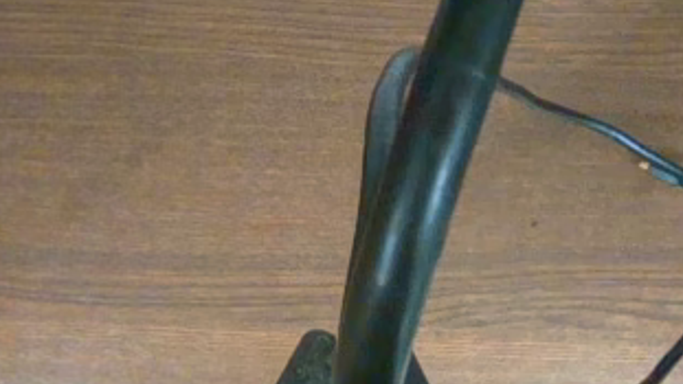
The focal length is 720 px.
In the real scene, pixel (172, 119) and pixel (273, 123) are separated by 7 cm, point to point.
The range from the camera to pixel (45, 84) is 49 cm.
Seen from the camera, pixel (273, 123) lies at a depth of 48 cm.
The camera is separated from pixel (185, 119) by 48 cm.
